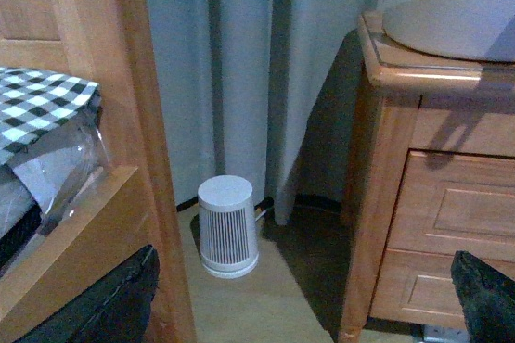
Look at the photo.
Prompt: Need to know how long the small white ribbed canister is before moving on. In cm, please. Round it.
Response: I make the small white ribbed canister about 23 centimetres.

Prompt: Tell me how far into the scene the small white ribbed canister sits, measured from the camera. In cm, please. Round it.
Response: It's about 77 centimetres away.

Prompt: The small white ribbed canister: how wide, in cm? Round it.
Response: Best guess: 12 centimetres.

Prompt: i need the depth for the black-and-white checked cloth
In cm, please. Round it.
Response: The black-and-white checked cloth sits about 27 centimetres away.

